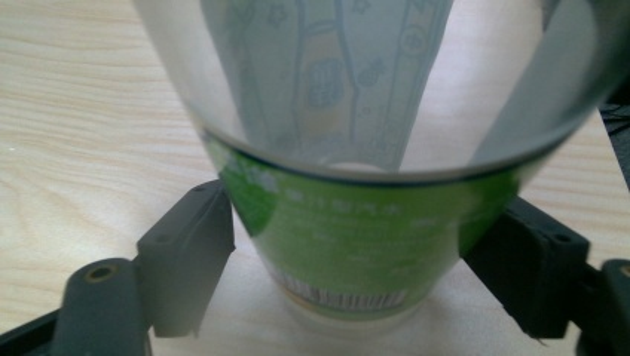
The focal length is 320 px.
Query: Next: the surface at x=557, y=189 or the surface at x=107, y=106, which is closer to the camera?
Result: The surface at x=557, y=189 is closer to the camera.
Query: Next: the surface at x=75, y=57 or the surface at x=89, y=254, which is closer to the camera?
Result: The surface at x=89, y=254 is closer to the camera.
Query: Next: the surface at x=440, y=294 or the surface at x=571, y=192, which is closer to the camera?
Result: The surface at x=440, y=294 is closer to the camera.
